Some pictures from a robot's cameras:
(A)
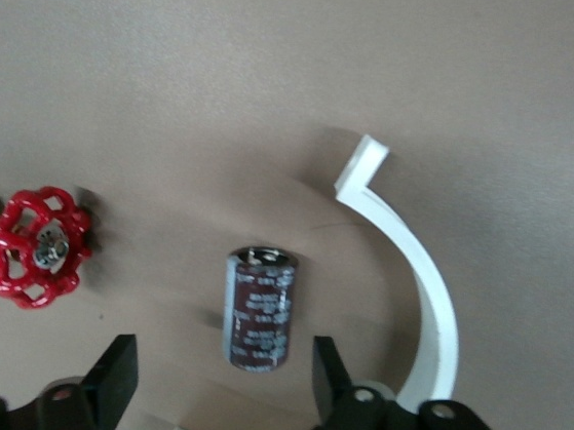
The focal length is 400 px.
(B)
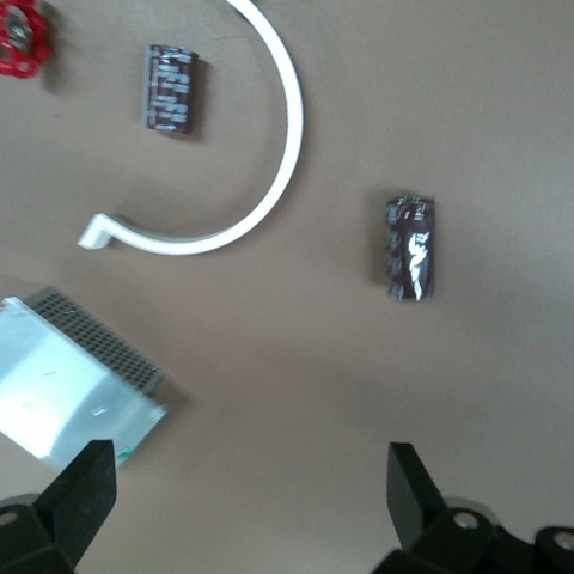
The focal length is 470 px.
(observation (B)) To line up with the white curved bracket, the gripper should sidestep left.
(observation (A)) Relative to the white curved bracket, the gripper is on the left.
